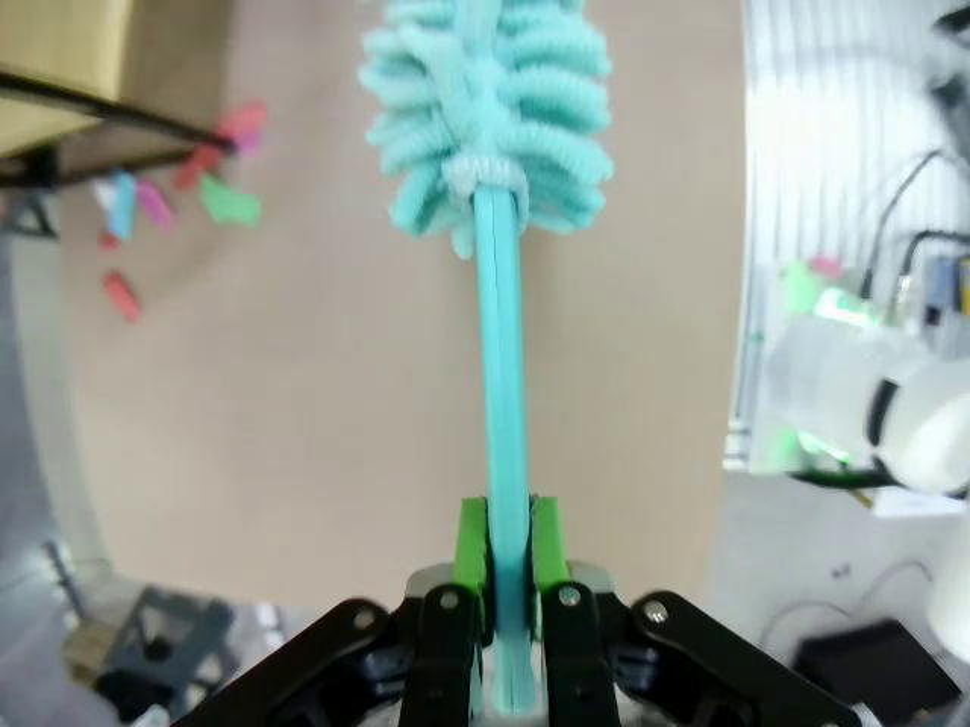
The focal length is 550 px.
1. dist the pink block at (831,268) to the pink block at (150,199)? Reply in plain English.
Somewhere around 671 millimetres.
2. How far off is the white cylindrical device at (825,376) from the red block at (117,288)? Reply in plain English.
Straight line: 651 millimetres.
